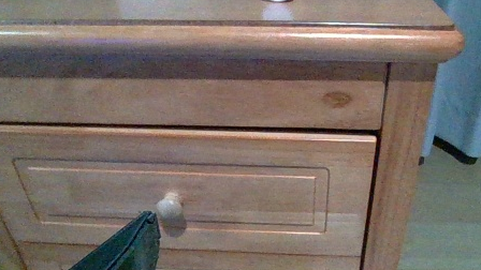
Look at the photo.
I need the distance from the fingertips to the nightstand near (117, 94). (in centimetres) 30.3cm.
